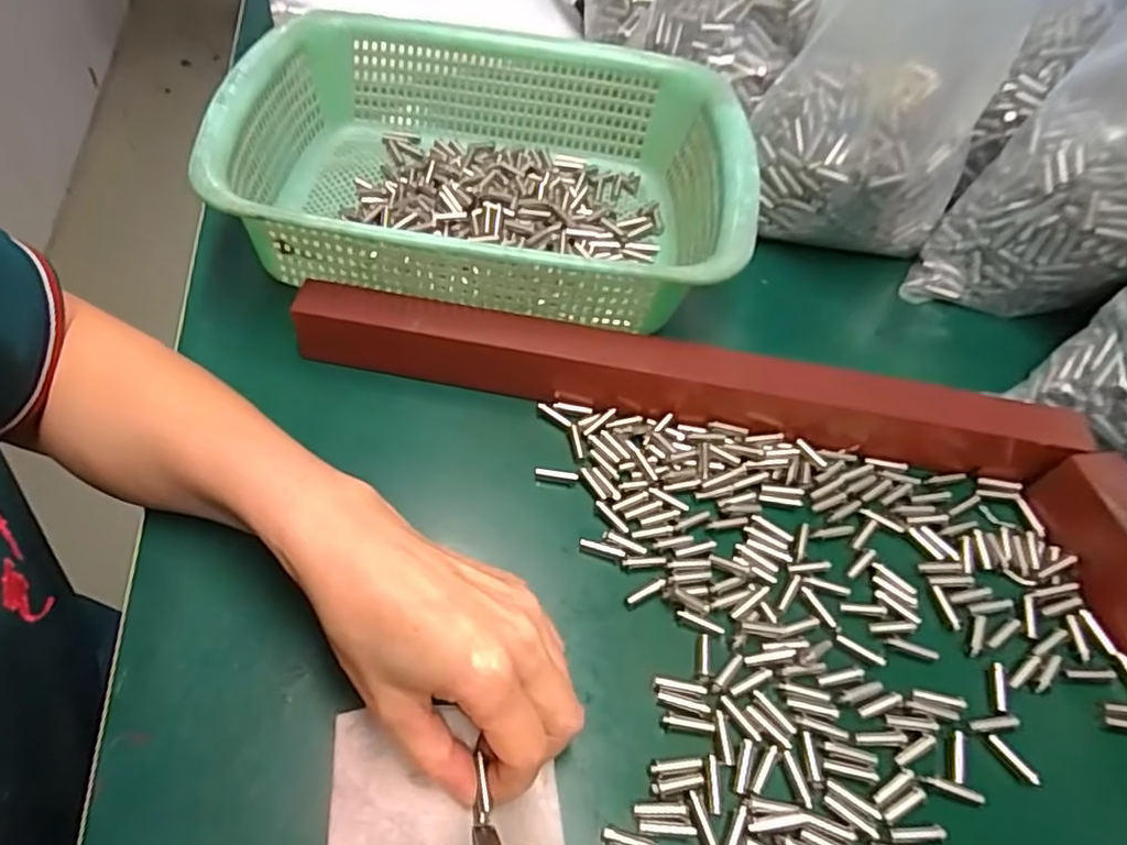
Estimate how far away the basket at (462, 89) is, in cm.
41.5
